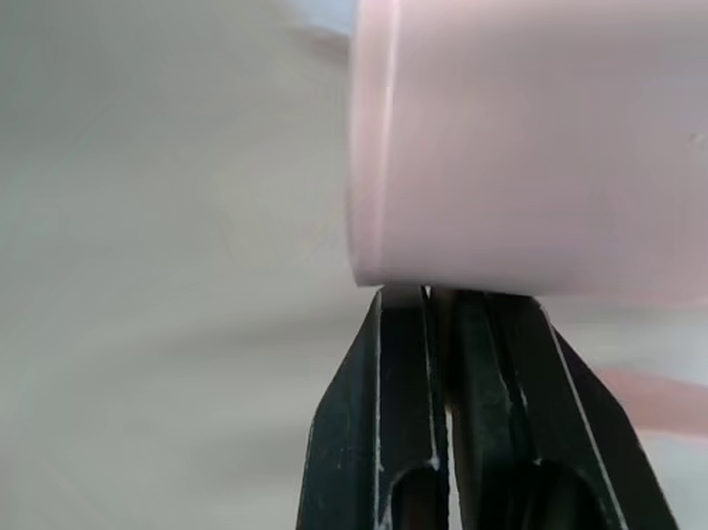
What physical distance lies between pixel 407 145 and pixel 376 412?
0.030 metres

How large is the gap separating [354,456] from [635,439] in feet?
0.102

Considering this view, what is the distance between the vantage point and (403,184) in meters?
0.062

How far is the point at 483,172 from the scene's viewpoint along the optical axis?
60 millimetres

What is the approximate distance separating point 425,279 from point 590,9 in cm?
3.6

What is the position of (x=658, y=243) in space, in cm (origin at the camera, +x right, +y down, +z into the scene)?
(3.4, -0.2, 6.0)

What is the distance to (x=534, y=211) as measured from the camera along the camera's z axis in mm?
61

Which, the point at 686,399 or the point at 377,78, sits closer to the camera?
the point at 377,78

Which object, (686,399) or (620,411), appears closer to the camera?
(620,411)

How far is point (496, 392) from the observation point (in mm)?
63

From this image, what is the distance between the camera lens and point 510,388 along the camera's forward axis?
63 millimetres

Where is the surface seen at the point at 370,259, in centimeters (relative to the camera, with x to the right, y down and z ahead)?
(0.2, -0.1, 6.9)

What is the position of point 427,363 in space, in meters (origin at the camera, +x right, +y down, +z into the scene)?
(0.009, 0.011, 0.064)

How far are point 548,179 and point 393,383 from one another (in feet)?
0.093

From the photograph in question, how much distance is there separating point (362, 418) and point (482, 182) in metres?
0.029

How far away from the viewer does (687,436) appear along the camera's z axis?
95mm

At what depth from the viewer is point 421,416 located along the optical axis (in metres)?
0.061

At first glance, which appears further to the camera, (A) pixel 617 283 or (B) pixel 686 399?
(B) pixel 686 399

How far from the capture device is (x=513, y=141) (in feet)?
0.191

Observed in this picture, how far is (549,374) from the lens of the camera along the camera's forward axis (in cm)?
6.3
